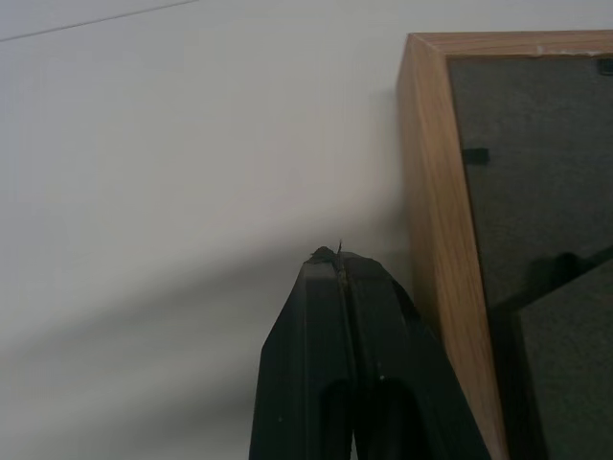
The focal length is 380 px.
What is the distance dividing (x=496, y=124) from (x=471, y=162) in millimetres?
14

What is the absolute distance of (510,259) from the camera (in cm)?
8.8

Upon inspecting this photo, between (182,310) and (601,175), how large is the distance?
11.4cm

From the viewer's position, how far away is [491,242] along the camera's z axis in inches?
3.52

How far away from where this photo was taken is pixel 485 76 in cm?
10.1

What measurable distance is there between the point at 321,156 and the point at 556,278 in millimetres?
71

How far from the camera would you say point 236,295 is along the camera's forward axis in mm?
102

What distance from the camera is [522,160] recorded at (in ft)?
0.311

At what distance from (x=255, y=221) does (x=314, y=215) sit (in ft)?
0.057

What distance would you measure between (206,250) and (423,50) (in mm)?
82

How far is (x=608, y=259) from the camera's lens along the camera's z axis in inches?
3.41

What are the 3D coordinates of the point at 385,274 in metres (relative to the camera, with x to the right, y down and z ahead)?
(0.018, 0.010, 0.086)

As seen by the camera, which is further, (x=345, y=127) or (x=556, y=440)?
(x=345, y=127)

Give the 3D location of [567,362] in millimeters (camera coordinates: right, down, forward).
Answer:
(52, 26, 73)

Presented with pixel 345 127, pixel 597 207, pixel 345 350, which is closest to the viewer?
pixel 345 350

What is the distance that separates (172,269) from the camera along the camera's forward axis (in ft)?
0.352

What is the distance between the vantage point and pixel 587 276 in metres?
0.079

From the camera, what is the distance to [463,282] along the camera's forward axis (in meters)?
0.086

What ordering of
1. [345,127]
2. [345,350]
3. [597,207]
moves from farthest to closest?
[345,127] → [597,207] → [345,350]

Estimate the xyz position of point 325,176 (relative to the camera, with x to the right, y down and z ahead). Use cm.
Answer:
(0.6, -1.7, 11.5)

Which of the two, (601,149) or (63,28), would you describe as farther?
(63,28)

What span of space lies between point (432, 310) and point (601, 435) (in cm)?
3.7

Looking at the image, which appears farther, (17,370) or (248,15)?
(248,15)
